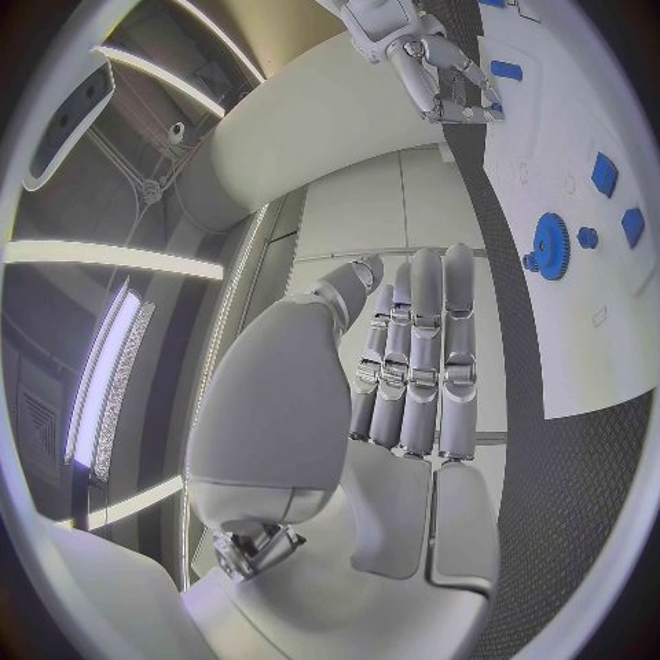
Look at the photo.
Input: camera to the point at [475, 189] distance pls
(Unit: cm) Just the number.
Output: 33.2
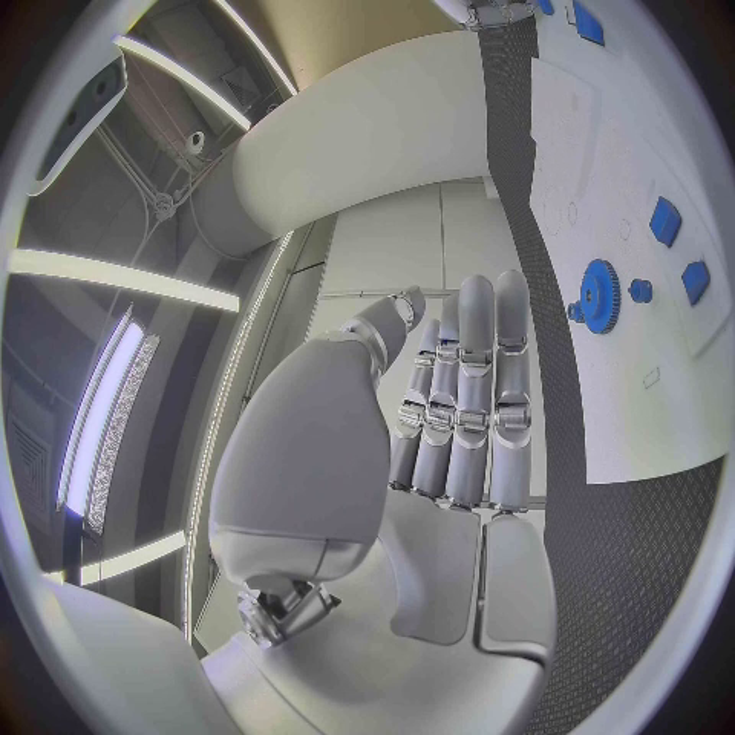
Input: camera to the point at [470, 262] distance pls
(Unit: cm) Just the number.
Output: 107.7
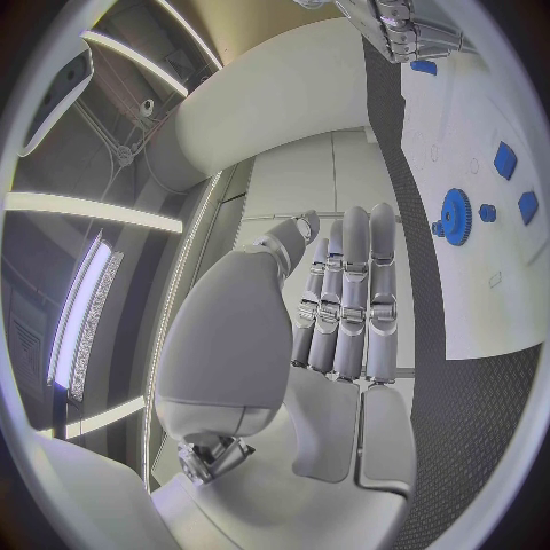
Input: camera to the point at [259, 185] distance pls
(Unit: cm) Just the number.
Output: 142.0
